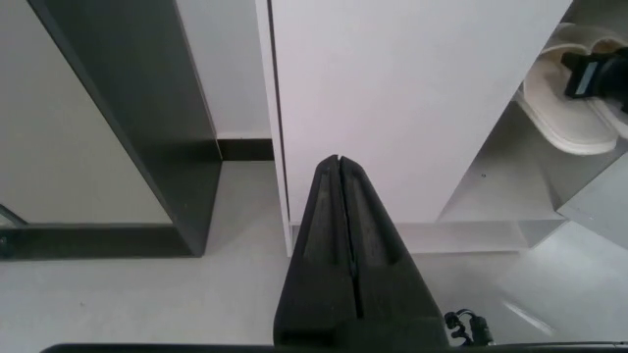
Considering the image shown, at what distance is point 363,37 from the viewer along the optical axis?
0.32m

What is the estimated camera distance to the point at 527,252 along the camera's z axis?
0.73 metres

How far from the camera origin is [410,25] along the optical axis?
308 millimetres

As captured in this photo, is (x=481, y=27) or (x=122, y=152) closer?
(x=481, y=27)

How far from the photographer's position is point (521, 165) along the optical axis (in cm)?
66.5

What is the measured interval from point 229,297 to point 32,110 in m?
0.46

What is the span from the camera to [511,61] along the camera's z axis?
13.30 inches

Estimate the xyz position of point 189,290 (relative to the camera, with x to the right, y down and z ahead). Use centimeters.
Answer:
(-25.5, 22.8, 66.4)

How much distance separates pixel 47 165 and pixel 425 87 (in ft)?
1.70

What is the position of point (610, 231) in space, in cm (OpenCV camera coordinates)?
(51.6, 8.9, 55.1)

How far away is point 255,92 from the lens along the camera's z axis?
2.372 feet

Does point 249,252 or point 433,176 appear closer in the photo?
point 433,176

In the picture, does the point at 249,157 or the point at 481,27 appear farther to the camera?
the point at 249,157

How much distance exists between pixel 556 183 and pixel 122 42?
0.76 meters

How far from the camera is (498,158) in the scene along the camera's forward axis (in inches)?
26.71

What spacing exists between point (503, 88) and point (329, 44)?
0.21 m

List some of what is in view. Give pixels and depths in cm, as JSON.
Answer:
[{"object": "slippers", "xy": [569, 103], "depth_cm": 43.3}]

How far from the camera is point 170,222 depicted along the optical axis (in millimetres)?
583
